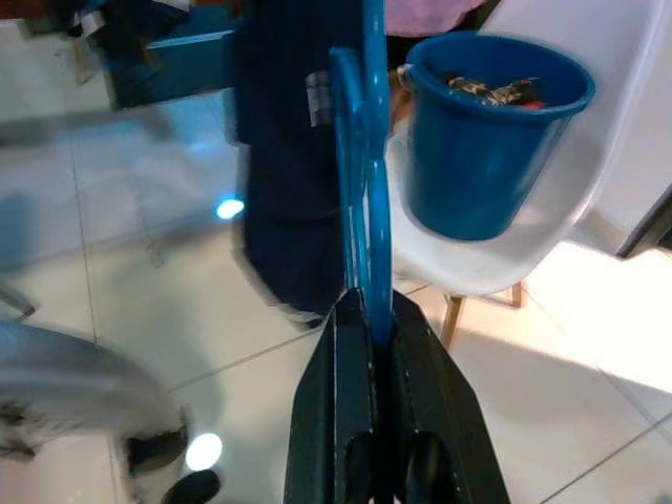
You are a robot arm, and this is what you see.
What's the depth of point (302, 450) in this frame? I need it in mm.
Answer:
66 millimeters
Depth to point (621, 365), please. I need it in mm.
Answer:
1005 millimeters
What's the distance from my viewpoint to point (616, 243)? I need it in mm.
Answer:
1203 millimeters
Point (632, 354) is how far from the camera? I need it in mm.
Answer:
1024 millimeters
what is distance of point (520, 226) to the camera
I need it in mm.
Answer:
777 millimeters
Which of point (377, 183) and point (245, 450) is at the front, depth-wise?
Answer:
point (377, 183)
